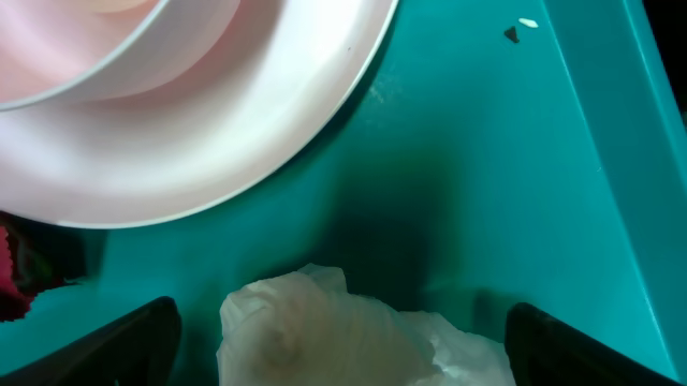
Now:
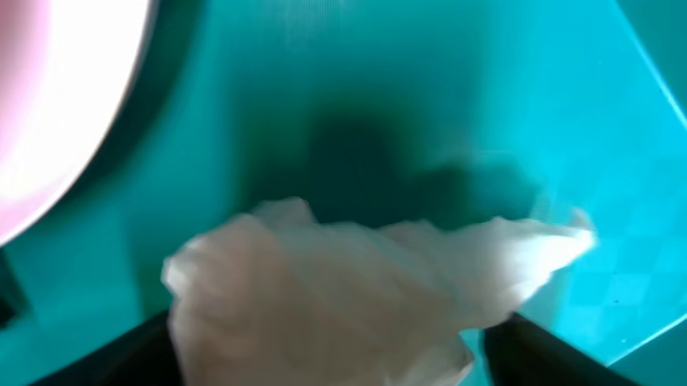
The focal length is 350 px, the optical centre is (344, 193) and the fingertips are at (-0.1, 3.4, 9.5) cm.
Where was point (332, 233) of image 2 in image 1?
[362, 302]
